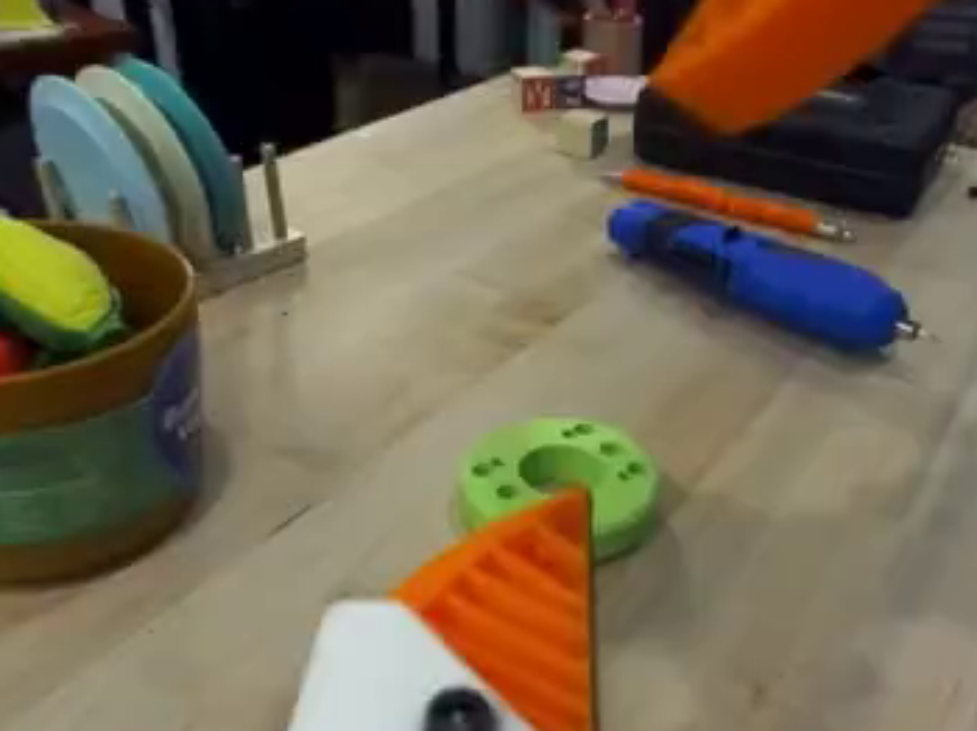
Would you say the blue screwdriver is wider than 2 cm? yes
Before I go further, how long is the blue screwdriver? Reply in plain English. I make the blue screwdriver about 21.5 cm.
